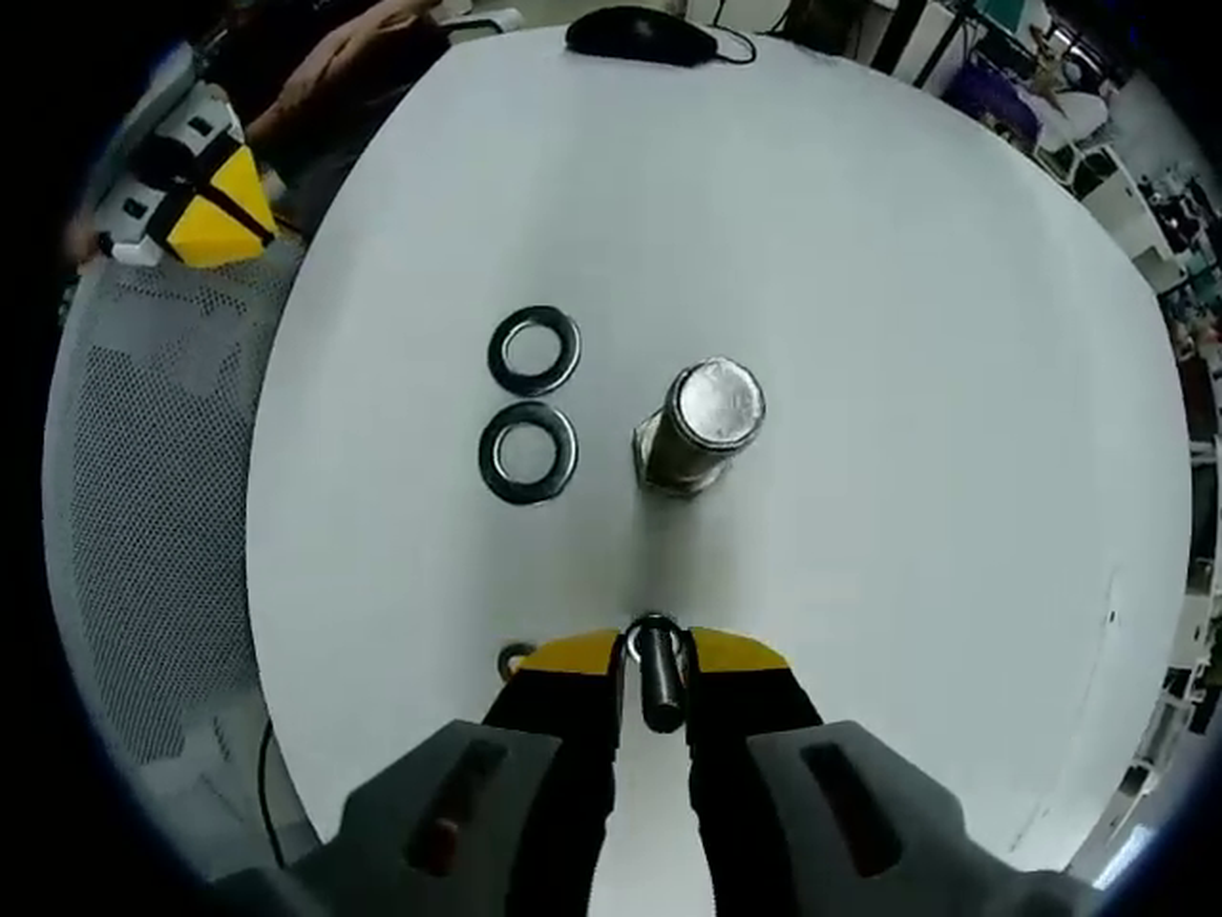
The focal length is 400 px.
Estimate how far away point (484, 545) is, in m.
0.134
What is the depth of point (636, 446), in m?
0.135
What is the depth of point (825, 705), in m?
0.126
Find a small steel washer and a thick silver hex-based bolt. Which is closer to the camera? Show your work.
Small steel washer: pixel (537, 316), depth ≈ 14.7 cm
Thick silver hex-based bolt: pixel (711, 419), depth ≈ 7.3 cm
Comparison: 7.3 < 14.7
Closer: thick silver hex-based bolt
